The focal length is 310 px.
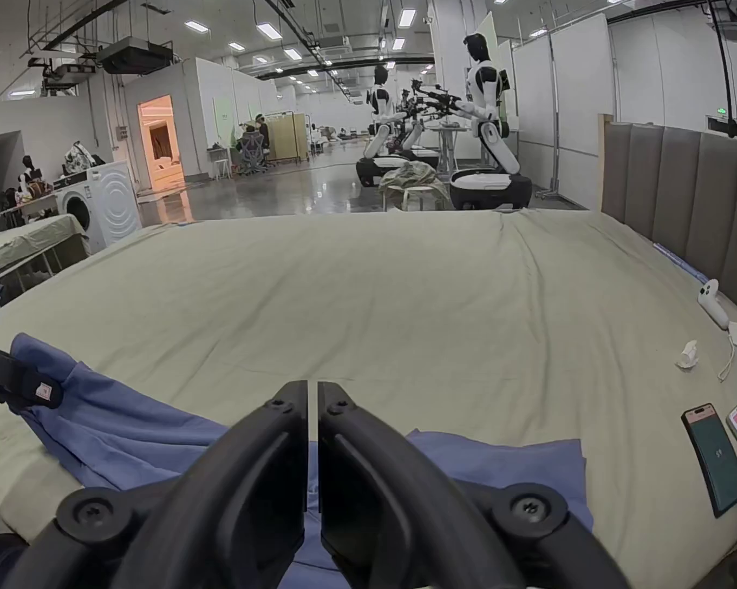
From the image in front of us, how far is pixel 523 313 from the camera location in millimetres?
488

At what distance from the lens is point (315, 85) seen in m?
6.11

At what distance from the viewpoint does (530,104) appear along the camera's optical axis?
9.848 feet

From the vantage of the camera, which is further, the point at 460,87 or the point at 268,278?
the point at 460,87

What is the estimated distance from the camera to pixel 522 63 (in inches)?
112.14

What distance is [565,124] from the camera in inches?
96.71

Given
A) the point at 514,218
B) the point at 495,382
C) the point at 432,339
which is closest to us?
the point at 495,382

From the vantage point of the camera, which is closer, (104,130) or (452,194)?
(452,194)

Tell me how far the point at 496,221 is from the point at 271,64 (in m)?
7.80

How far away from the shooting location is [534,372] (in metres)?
0.37

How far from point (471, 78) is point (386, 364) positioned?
103.53 inches

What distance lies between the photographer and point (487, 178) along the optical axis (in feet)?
7.68

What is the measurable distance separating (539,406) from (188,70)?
7953 millimetres

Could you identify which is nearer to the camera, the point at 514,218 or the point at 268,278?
the point at 268,278

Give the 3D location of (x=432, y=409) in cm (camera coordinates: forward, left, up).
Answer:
(33.7, -7.6, -13.1)

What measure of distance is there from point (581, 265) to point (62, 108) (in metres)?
8.49

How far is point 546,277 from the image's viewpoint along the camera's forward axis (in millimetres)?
588

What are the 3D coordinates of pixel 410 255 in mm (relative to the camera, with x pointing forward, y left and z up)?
(723, -101, 91)

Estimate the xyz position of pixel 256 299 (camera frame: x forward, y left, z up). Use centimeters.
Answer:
(55.5, 20.9, -1.3)

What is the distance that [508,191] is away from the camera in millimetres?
2288

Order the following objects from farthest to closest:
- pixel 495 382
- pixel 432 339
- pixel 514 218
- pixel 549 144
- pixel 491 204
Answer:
pixel 549 144 → pixel 491 204 → pixel 514 218 → pixel 432 339 → pixel 495 382

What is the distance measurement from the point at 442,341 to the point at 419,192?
1219 millimetres

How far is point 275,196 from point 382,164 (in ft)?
5.14
